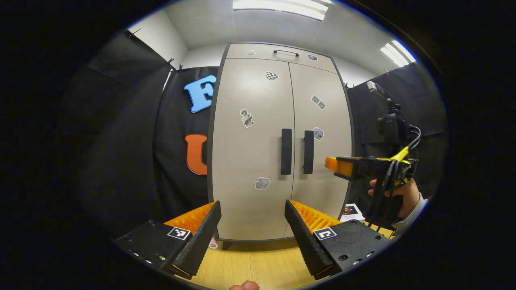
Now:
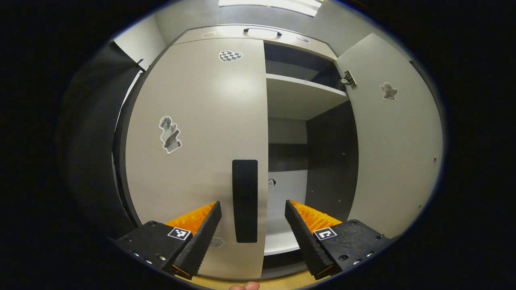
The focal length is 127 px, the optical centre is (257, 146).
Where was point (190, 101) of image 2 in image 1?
[256, 102]
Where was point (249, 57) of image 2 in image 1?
[282, 77]
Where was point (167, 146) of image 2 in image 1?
[245, 124]
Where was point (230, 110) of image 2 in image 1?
[276, 109]
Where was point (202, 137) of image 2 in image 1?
[265, 120]
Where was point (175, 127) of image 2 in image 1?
[249, 115]
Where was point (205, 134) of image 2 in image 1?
[266, 119]
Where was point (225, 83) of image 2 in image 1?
[272, 94]
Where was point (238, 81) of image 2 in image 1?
[279, 94]
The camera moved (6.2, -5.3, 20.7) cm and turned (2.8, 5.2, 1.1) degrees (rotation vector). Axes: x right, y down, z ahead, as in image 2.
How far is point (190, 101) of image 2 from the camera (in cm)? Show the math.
Match in image 1: (256, 102)
Lens distortion: too large to triangulate
Depth by eye ≈ 16.3 cm
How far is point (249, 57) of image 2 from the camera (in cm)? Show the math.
Match in image 1: (282, 77)
Lens distortion: too large to triangulate
Depth by eye ≈ 19.0 cm
